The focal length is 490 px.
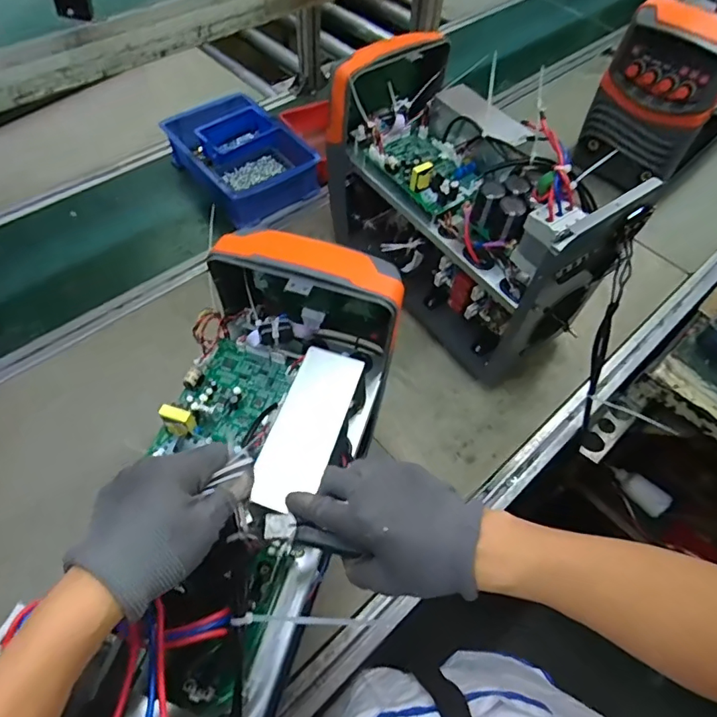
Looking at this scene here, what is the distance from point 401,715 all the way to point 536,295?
45.8cm

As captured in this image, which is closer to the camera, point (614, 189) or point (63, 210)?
point (63, 210)

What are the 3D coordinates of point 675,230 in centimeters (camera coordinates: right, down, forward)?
(71.0, -28.5, 110.2)

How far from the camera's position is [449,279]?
76.2 cm

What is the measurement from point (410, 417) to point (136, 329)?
0.494 m

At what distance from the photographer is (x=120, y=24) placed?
598 mm

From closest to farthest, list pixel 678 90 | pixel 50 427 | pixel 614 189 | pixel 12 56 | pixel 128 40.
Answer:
pixel 12 56 → pixel 128 40 → pixel 50 427 → pixel 678 90 → pixel 614 189

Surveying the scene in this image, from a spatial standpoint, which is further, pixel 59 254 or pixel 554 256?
pixel 59 254

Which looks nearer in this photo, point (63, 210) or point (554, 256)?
point (554, 256)

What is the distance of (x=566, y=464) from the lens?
3.940 ft

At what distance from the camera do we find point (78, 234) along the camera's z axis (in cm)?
94.5

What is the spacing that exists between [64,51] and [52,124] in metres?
0.701

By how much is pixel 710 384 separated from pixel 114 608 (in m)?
0.912

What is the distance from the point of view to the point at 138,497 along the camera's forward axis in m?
0.286

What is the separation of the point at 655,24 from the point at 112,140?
3.819ft

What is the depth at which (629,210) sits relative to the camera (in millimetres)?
582

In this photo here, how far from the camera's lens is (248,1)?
0.682 m

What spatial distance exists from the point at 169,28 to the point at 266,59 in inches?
37.21

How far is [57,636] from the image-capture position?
9.78 inches

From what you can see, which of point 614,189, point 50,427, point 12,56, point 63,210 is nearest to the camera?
point 12,56

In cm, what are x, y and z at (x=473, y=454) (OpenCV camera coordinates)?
(17.4, 14.5, 74.6)

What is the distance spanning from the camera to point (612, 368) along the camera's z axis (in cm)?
85.9

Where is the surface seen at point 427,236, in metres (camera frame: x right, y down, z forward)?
(0.099, -0.177, 0.711)
